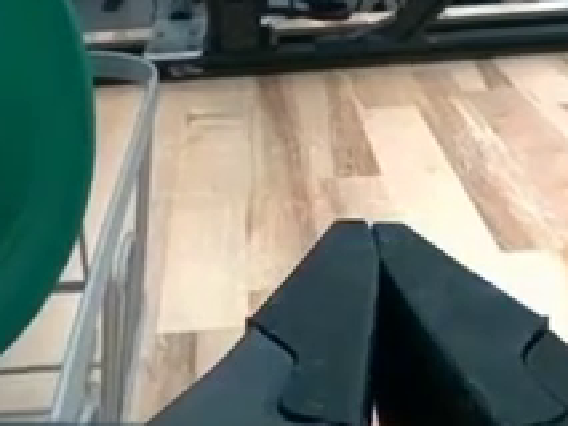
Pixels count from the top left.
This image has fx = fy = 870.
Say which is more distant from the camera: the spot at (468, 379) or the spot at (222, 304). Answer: The spot at (222, 304).
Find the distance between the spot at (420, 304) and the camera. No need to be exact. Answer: ~82mm.
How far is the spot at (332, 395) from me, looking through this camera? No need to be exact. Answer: ~65mm.
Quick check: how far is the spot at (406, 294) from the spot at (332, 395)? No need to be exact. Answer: ~22mm.
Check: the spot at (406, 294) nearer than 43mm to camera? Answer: No.
